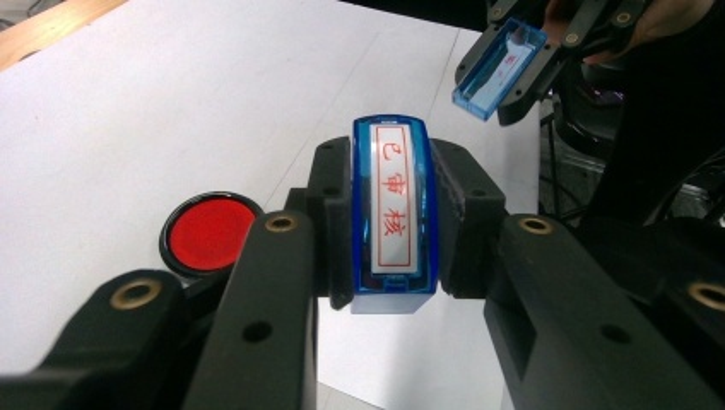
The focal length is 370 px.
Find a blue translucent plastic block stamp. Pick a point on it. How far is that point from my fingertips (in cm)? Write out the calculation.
Where the fingertips would meet: at (378, 189), depth ≈ 10.8 cm
Blue translucent plastic block stamp: at (481, 89), depth ≈ 19.3 cm
Forward = object depth − fingertip depth = 19.3 − 10.8 = 8.5 cm
Right of the fingertips ≈ 5.7 cm
Down from the fingertips ≈ -5.6 cm
Total distance = √(forward² + right² + down²) = √(8.5² + 5.7² + (-5.6)²) = 11.7 cm
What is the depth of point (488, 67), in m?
0.20
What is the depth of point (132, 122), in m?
0.32
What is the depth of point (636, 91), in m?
0.30
